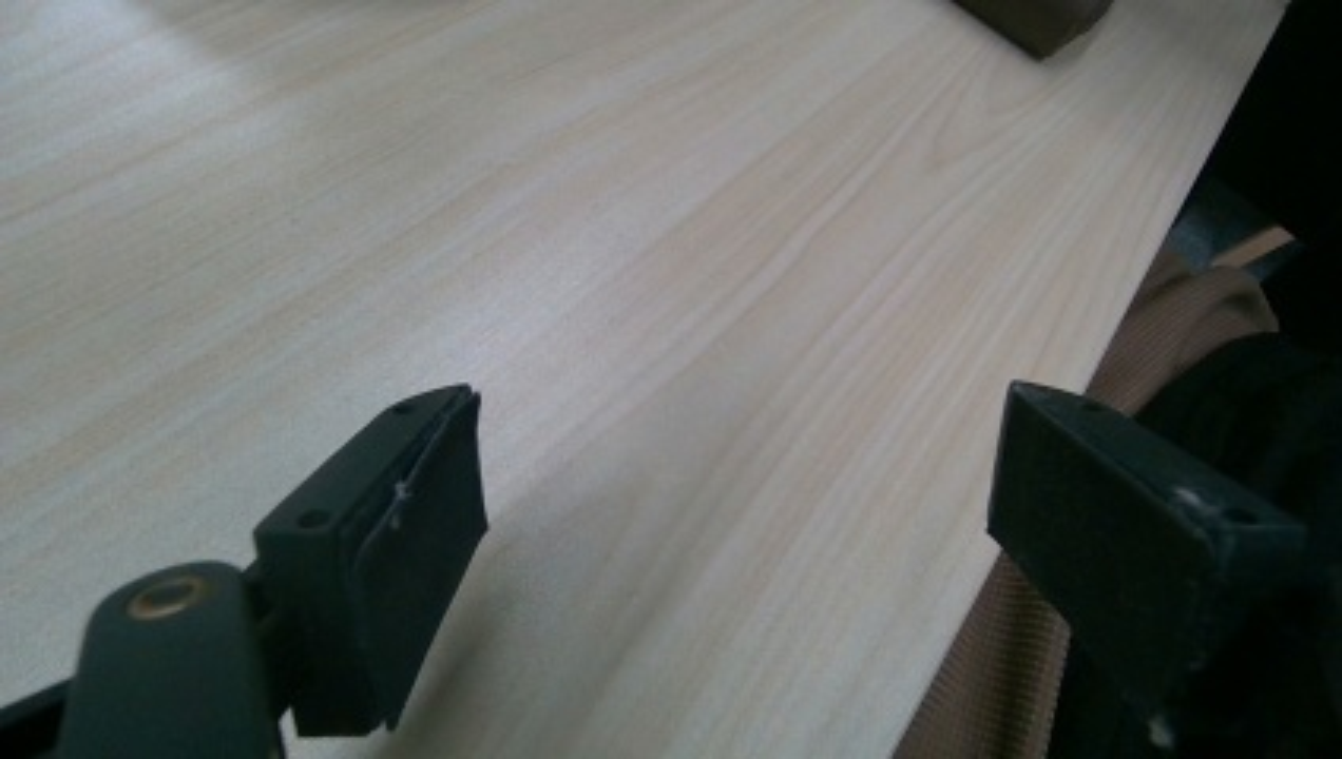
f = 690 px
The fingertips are 3 centimeters off the table.
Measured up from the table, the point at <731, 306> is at 0 centimeters.
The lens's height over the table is 13 centimeters.
